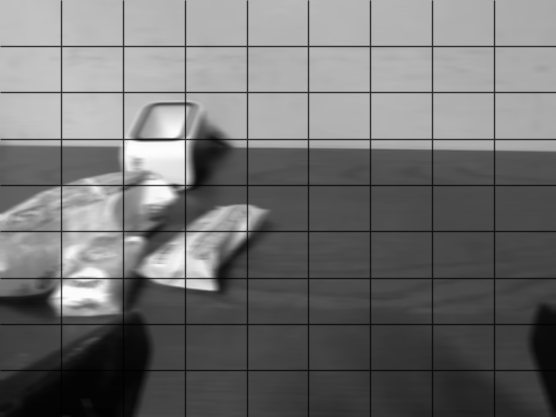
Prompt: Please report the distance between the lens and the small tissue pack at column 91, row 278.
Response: ~30.5 cm.

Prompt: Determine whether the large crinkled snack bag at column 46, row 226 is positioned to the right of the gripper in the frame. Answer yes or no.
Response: No.

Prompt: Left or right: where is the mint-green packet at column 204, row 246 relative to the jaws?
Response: Left.

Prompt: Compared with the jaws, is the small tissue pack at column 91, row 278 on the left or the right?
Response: Left.

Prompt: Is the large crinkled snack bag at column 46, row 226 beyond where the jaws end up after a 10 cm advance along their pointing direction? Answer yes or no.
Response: Yes.

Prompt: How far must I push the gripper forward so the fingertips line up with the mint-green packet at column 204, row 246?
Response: ~22.1 cm.

